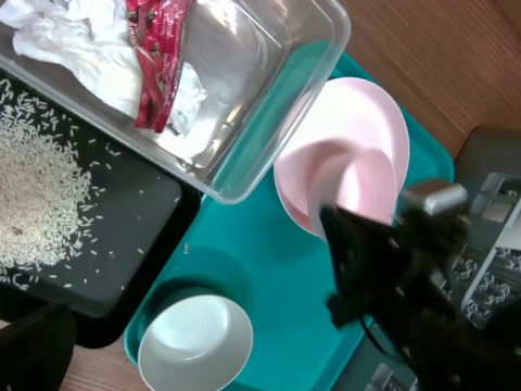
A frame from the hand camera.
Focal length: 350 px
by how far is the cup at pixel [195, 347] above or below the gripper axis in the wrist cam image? Down 10.5 in.
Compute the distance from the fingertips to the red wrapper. 10.6 in.
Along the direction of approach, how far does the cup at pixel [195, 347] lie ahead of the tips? 8.7 in.
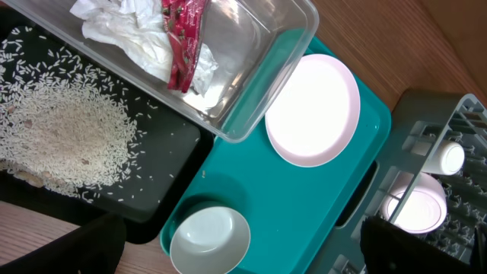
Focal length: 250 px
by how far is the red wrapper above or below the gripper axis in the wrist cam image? Up 3.1 in.
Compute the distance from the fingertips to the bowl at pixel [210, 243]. 13.8 in.
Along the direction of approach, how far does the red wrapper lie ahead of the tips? 9.8 in.
